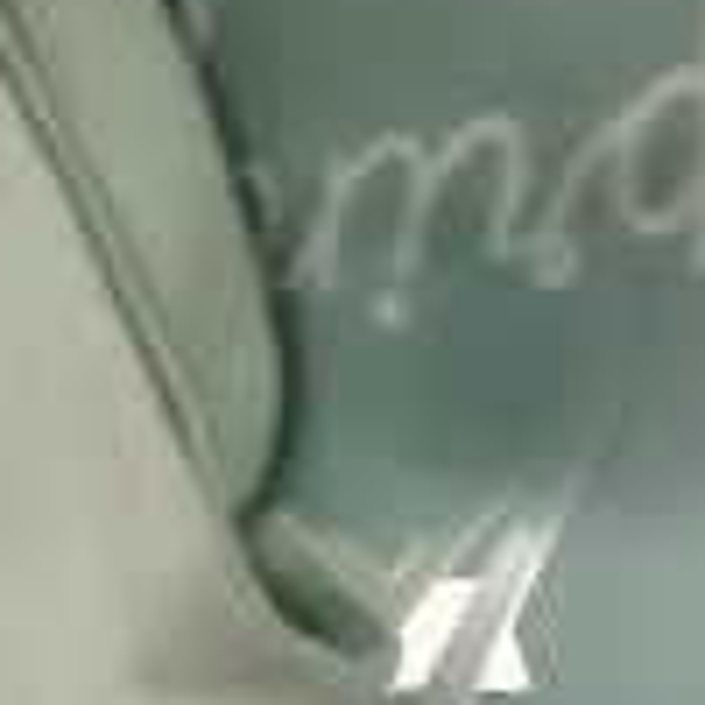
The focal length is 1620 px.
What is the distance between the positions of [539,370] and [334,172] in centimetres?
3.1

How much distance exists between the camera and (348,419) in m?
0.194

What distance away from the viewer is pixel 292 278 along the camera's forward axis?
0.619ft

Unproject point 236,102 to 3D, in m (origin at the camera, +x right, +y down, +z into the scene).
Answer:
(-0.013, -0.028, 0.181)

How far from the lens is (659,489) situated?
0.587ft

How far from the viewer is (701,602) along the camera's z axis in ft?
0.601

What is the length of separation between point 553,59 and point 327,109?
0.026m

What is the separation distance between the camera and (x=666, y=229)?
0.164m

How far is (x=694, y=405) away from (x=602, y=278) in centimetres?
1.7

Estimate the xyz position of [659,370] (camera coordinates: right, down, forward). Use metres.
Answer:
(0.032, 0.002, 0.172)

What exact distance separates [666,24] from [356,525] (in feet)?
0.249

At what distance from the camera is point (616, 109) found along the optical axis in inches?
6.33

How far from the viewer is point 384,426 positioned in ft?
0.631

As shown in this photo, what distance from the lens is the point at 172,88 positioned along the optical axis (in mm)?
179

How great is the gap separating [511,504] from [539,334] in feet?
0.076

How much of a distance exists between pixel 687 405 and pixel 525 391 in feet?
0.059

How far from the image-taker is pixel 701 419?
0.172m

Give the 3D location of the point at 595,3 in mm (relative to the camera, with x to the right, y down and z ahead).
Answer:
(23, -32, 157)
